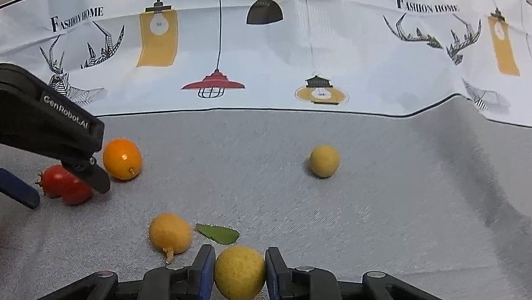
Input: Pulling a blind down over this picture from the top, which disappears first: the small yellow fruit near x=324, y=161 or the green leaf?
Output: the small yellow fruit
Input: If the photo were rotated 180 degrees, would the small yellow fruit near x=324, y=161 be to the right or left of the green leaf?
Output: left
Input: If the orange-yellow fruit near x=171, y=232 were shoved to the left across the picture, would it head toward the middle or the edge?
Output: the edge
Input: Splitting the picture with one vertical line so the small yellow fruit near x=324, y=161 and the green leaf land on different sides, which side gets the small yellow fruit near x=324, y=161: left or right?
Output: right
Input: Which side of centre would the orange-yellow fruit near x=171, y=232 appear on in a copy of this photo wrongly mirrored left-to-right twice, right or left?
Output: left
